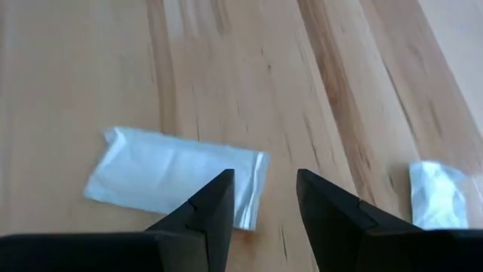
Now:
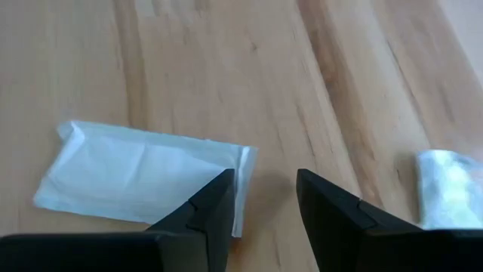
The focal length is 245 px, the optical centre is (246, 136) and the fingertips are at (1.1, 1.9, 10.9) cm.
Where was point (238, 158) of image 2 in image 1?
[253, 162]
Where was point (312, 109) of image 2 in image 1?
[317, 123]
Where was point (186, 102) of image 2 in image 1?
[209, 112]
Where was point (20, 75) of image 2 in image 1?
[72, 85]
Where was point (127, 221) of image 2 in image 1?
[159, 213]
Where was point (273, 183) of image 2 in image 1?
[283, 185]
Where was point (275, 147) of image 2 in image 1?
[285, 154]
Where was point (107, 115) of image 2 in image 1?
[143, 122]
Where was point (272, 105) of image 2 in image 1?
[283, 117]
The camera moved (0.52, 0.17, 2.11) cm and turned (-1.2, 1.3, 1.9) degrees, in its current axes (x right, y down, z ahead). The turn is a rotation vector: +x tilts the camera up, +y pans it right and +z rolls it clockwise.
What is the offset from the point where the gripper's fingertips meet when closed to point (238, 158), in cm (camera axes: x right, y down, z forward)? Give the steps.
In image 1: (253, 162)
Lens distortion: small
Without the rotation = (253, 162) rotated by (1.2, -1.3, -1.9) degrees = (248, 157)
Disparity in x = 248 − 238 = 10 px
Pixels from centre = 248 − 246 = 2 px
Depth = (focal length × move right − pixels from centre × move ahead) / disparity = (245 × 0.52 − 2 × 2.11) / 10 = (127.4 − 4.22) / 10 = 123.18 / 10 = 12.3 cm
Right of the camera = (x − centre x) × depth / focal length = (238 − 246) × 12.3 / 245 = -0.4 cm
Down from the camera = (y − centre y) × depth / focal length = (158 − 136) × 12.3 / 245 = 1.1 cm
From the fingertips = (right, down, depth) − fingertips = (-0.4, 1.1, 12.3) − (1.1, 1.9, 10.9) = (-1.5, -0.8, 1.4) cm
Between the fingers? no
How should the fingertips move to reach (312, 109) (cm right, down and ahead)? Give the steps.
In image 1: (317, 123)
Lens distortion: small
Without the rotation = (317, 123) rotated by (1.2, -1.3, -1.9) degrees = (311, 116)
Disparity in y = 116 − 109 = 7 px, too small to triangulate
Depth ≈ 12.8 cm
Right of the camera = (x − centre x) × depth / focal length = (312 − 246) × 12.8 / 245 = 3.4 cm
Down from the camera = (y − centre y) × depth / focal length = (109 − 136) × 12.8 / 245 = -1.4 cm
From the fingertips = (right, down, depth) − fingertips = (3.4, -1.4, 12.8) − (1.1, 1.9, 10.9) = (2.3, -3.3, 1.9) cm
Between the fingers? no
